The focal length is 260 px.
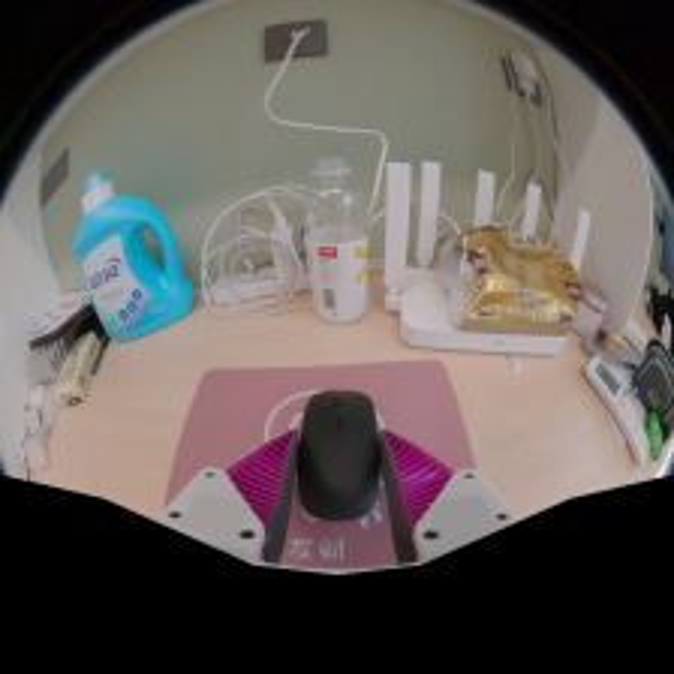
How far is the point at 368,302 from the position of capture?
13.71 inches

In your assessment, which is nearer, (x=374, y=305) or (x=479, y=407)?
(x=479, y=407)

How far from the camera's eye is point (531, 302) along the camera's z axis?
218 mm

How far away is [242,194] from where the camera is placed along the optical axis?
0.327m

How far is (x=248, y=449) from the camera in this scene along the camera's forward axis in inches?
7.86

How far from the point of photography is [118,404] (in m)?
0.232

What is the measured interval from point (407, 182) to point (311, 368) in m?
0.209

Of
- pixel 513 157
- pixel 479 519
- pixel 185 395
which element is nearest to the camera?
pixel 479 519

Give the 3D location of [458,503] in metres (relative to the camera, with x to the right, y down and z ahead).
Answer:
(0.044, 0.061, 0.073)

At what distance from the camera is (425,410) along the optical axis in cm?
21.9

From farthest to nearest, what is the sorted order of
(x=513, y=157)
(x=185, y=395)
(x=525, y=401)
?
1. (x=513, y=157)
2. (x=185, y=395)
3. (x=525, y=401)

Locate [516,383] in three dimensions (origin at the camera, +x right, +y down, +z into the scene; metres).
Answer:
(0.189, 0.050, 0.229)

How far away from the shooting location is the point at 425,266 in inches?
13.69

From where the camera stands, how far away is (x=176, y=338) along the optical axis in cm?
31.9

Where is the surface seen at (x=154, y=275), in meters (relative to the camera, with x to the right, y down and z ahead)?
(-0.268, -0.089, 0.310)

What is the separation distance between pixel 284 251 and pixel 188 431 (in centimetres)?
23.5

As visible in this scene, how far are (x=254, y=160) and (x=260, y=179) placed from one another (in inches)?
1.20

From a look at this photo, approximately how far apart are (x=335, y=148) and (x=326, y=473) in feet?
1.212

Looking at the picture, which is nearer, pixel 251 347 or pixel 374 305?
pixel 251 347

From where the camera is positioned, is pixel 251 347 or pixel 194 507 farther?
pixel 251 347

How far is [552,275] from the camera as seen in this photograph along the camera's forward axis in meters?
0.204

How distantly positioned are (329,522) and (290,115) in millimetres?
445
